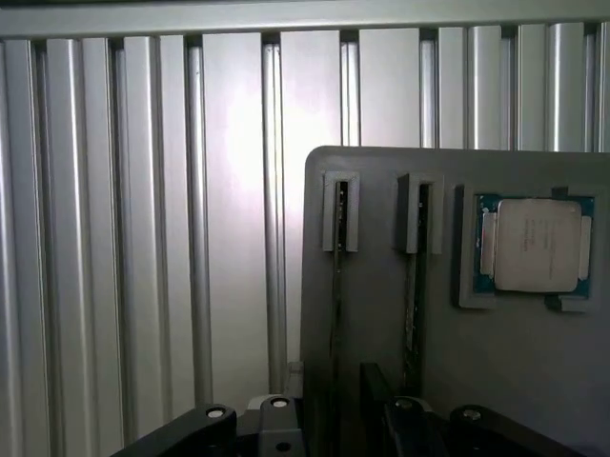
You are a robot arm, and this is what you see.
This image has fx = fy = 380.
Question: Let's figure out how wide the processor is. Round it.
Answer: About 5 cm

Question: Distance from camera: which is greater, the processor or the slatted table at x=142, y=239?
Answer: The slatted table

